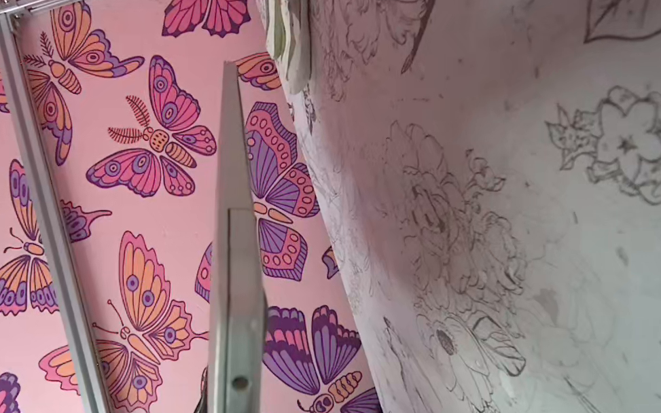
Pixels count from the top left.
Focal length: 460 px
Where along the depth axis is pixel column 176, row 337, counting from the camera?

67.3 centimeters.

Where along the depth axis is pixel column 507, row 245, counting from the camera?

19.5 centimeters.

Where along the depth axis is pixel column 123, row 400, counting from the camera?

65.4 centimeters.

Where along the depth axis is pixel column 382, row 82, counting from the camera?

26.9 centimeters.

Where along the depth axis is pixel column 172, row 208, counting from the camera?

68.4 centimeters.

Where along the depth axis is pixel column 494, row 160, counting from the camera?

18.5 centimeters.

